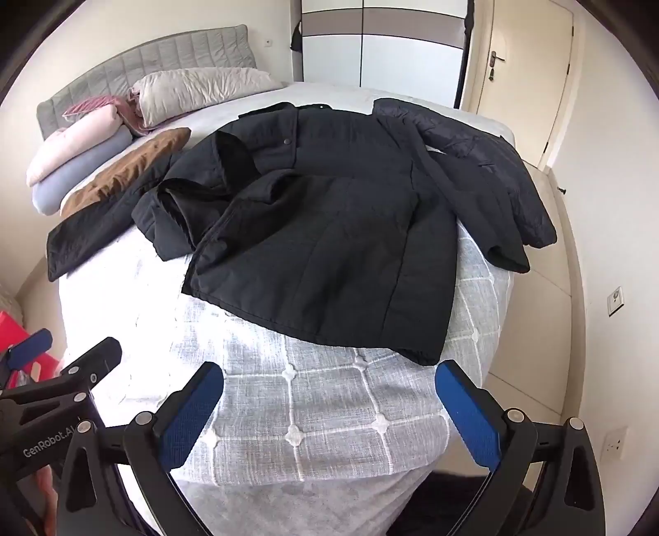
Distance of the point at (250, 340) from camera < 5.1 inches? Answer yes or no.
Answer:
No.
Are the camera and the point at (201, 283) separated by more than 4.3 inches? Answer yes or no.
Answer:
Yes.
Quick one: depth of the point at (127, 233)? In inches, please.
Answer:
14 inches or so.
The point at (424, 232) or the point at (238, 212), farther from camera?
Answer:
That's the point at (424, 232).
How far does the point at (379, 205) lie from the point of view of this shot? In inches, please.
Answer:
12 inches from the camera.
